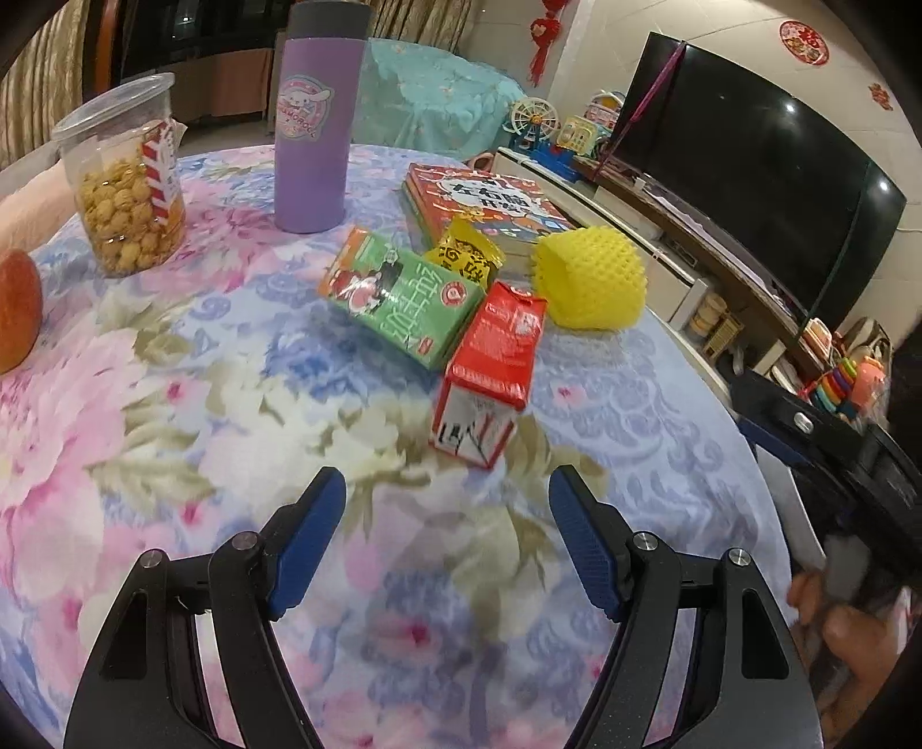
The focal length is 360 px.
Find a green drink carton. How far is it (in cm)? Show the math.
Pixel: (420, 305)
Edge pixels: (377, 332), (422, 259)
Size in the image = sqrt((422 - 377)**2 + (332 - 259)**2) = 86 px
Actual size ~ 4.5 cm
Distance from the camera = focal length * actual size / size in the image = 360 * 4.5 / 86 = 18.8 cm
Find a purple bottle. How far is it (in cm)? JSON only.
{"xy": [321, 180], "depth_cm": 23.3}
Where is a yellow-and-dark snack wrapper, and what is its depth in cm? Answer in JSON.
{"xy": [482, 258], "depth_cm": 19.4}
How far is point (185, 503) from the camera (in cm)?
11.1
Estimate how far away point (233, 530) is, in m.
0.111
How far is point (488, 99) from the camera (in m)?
1.358
